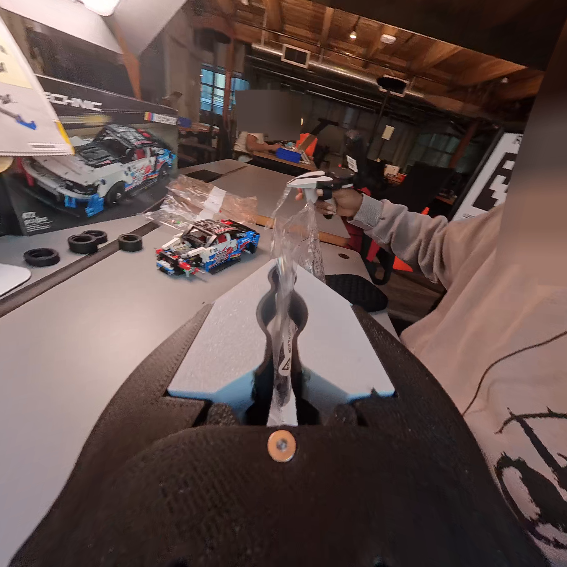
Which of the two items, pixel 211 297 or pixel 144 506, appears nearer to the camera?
pixel 144 506

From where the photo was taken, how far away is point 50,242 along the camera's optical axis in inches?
17.79

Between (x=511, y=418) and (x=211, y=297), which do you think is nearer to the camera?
(x=511, y=418)

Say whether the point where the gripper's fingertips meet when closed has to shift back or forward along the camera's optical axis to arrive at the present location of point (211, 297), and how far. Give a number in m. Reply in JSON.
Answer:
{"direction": "forward", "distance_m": 0.276}

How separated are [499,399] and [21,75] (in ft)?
2.531

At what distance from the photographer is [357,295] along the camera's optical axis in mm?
519

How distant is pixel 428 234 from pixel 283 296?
1.881 feet

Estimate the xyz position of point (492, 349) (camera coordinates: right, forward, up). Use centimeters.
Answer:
(25.0, 28.5, -7.9)

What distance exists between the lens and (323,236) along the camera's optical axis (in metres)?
0.806

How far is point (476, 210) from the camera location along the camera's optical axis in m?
0.726

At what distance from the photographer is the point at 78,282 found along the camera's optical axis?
1.252 feet

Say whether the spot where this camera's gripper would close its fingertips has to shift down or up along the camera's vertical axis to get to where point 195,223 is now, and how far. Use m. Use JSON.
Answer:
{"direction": "up", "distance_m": 0.114}

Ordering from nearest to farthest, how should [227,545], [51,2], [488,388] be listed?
1. [227,545]
2. [488,388]
3. [51,2]

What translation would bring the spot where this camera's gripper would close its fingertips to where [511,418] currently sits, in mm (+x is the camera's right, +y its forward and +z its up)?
(229, 86, -150)

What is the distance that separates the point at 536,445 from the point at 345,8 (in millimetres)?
4259

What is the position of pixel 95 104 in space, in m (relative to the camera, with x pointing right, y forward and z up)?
(-0.363, 0.460, 0.345)

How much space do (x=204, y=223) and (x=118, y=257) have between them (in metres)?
0.177

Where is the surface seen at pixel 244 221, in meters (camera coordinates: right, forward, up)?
(-0.113, 0.684, 0.179)

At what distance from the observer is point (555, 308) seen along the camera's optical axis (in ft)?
0.815

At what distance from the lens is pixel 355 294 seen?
52.1 centimetres

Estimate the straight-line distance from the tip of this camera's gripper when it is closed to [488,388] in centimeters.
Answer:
29.5

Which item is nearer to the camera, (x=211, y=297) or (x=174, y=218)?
(x=211, y=297)

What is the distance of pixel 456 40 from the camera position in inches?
111.88

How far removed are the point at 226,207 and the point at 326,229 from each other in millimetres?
348

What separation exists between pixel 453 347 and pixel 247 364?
372 millimetres

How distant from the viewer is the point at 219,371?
7.0 cm

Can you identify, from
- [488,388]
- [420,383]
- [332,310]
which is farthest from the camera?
[488,388]
